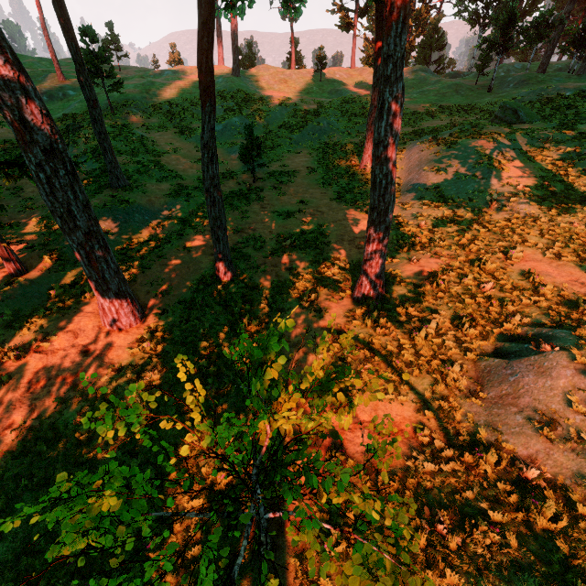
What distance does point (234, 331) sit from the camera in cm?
1000

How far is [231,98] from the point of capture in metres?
30.3

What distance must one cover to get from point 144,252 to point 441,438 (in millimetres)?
13318

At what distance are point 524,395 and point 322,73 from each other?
47.7 metres

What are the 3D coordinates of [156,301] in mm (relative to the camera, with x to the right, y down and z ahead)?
(-5216, 331, 11164)

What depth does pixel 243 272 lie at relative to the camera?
1264cm

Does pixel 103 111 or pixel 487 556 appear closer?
pixel 487 556

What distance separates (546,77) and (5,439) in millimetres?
47916

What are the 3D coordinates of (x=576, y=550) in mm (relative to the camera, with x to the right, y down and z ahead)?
(4670, 4247, 4828)

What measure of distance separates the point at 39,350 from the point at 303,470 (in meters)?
10.4

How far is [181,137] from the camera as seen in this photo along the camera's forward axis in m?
25.8

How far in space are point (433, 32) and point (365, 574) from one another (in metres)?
68.3

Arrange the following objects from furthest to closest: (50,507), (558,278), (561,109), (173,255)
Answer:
(561,109) > (173,255) > (558,278) > (50,507)

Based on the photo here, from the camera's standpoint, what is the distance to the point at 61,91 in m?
32.8

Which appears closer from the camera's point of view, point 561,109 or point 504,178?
point 504,178

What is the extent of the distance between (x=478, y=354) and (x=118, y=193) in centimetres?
1786

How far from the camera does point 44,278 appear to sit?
37.8ft

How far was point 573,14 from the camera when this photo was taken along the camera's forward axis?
5878cm

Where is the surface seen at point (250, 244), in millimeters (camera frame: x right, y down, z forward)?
(-2090, -2360, 14383)

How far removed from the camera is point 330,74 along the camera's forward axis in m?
42.3

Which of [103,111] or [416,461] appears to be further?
[103,111]

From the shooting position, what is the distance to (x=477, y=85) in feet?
111

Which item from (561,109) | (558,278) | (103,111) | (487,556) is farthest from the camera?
(103,111)
